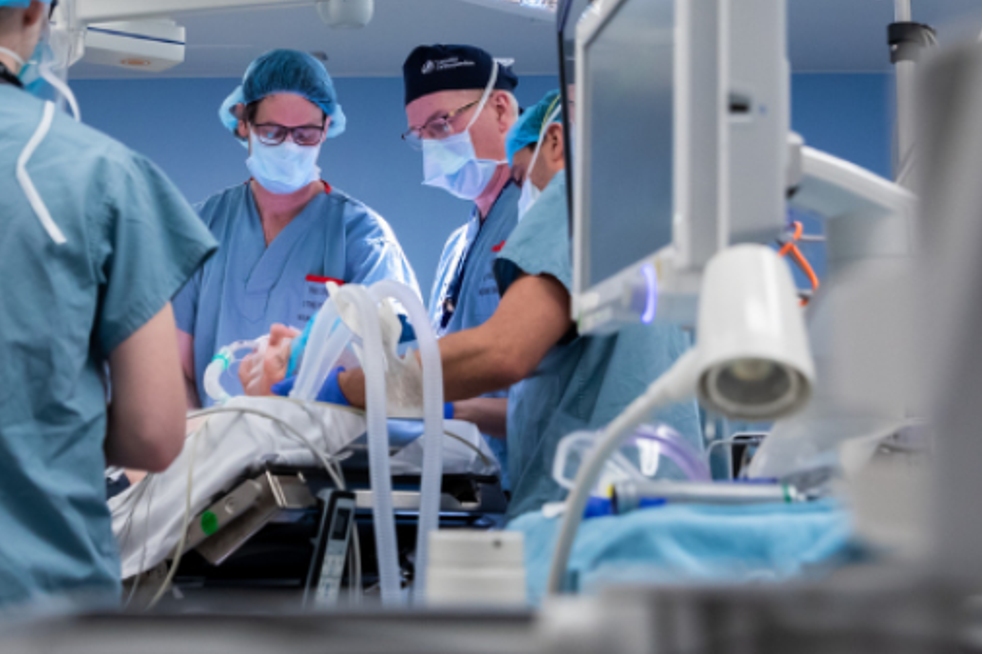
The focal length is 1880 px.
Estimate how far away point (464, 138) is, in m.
3.530
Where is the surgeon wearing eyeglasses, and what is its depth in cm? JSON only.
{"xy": [476, 177], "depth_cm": 356.3}
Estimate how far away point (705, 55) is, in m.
1.737
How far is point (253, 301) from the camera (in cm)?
370.5
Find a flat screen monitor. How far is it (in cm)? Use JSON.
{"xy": [653, 127], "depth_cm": 185.6}
